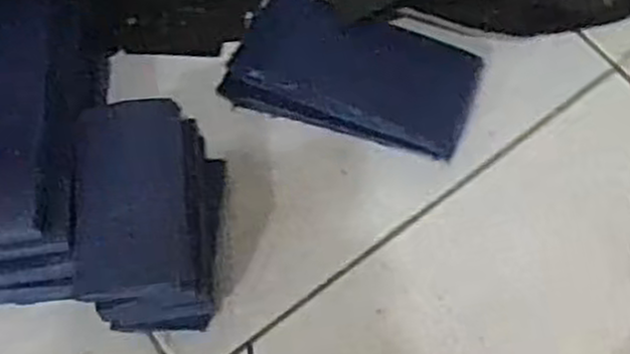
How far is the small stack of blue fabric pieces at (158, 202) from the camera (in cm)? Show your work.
Edges: (151, 99), (147, 332)
Physical size ≈ 15.3 cm
Apparent size = √((151 − 147)² + (332 − 99)²) = 233 px
Focal length ≈ 800 px
Depth = focal length × physical size / apparent size = 800 × 15.3 / 233 = 52.5 cm
